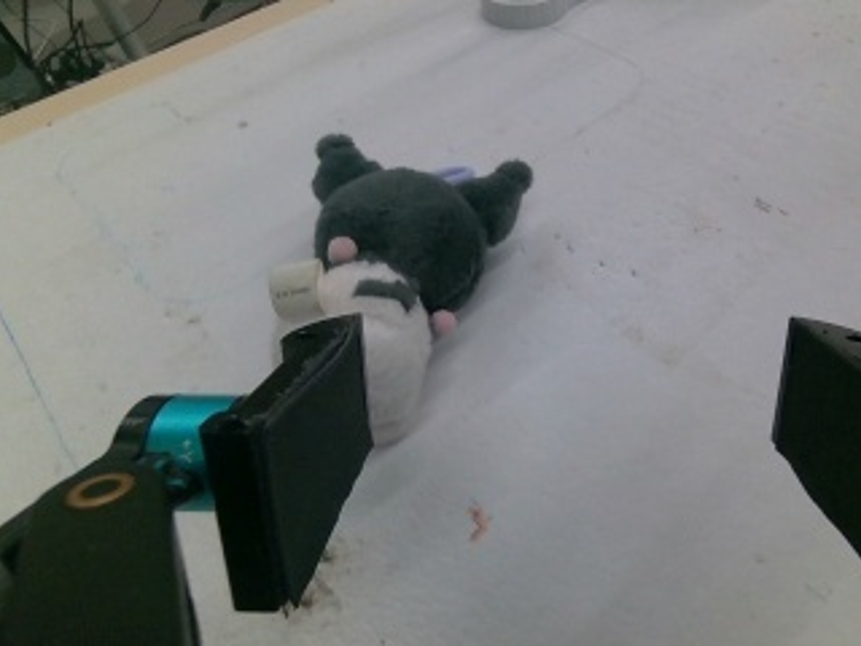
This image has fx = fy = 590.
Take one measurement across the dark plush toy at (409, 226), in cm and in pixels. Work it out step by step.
Actual size ≈ 7.0 cm
Opposite edges: (321, 213), (502, 240)
Size in pixels = sqrt((502 - 321)^2 + (240 - 213)^2) = 183 px
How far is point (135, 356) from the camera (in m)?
0.24
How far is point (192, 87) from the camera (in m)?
0.36
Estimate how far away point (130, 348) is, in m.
0.24
